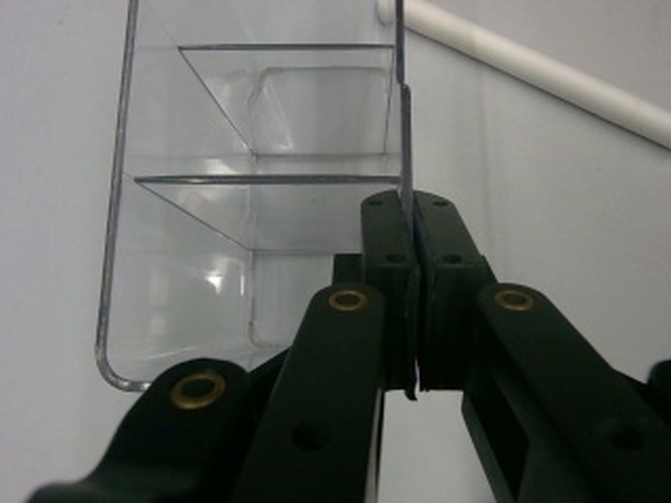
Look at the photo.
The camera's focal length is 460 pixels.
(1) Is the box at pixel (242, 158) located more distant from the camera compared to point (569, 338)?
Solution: Yes.
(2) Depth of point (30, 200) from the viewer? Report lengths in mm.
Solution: 216
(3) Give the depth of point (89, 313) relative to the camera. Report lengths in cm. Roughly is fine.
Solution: 21
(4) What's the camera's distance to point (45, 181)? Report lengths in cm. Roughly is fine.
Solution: 22
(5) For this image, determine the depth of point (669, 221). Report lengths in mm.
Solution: 183
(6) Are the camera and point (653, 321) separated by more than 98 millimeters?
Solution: Yes.
